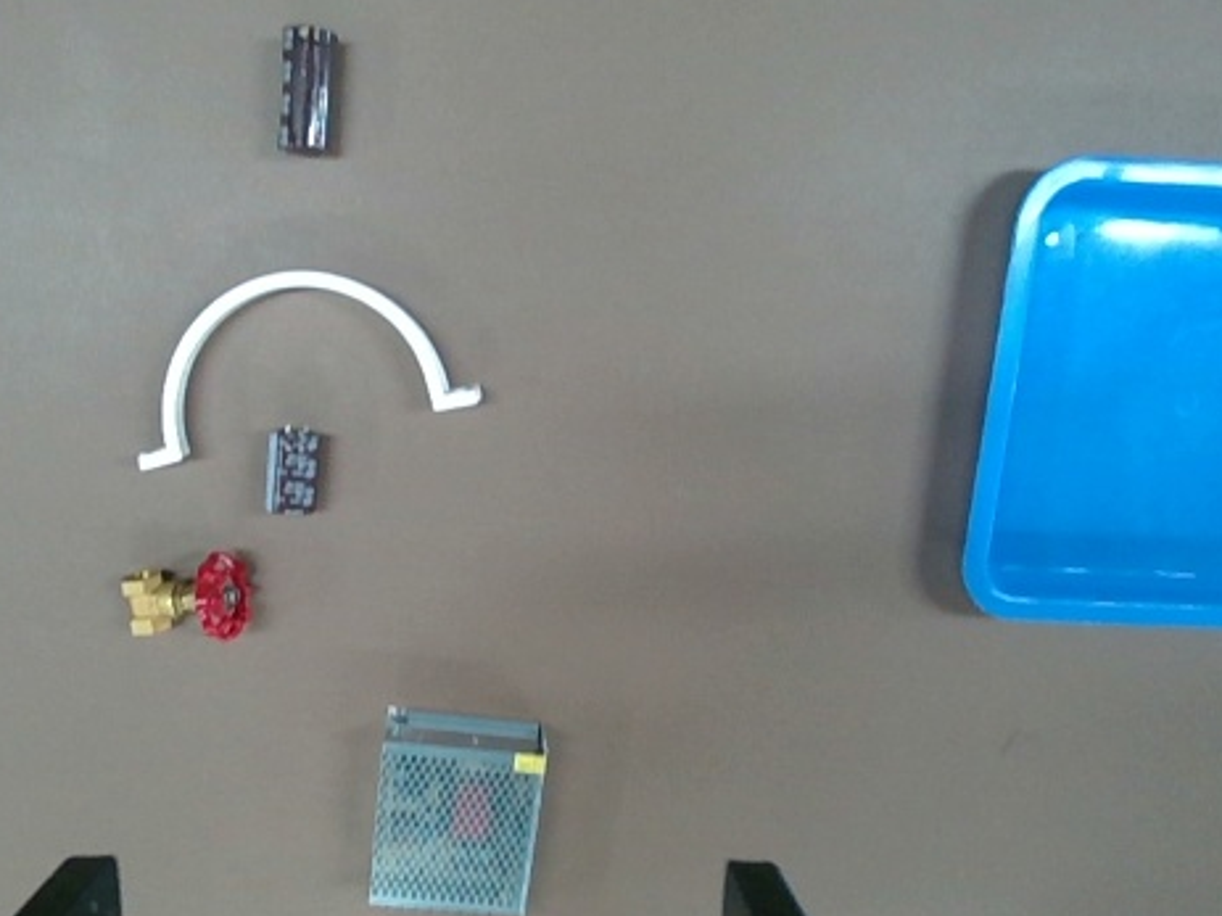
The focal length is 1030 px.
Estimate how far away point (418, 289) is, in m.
0.588
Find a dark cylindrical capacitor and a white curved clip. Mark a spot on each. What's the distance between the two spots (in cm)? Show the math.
Dark cylindrical capacitor: at (310, 46), depth ≈ 53.6 cm
White curved clip: at (299, 281), depth ≈ 56.4 cm
Difference across the image ≈ 11.8 cm
Depth difference = 56.4 - 53.6 = 2.8 cm
Total distance = √(difference across the image² + depth difference²) = √(11.8² + 2.8²) = 12.1 cm
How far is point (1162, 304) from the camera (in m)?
0.598
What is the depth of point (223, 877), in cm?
66.7
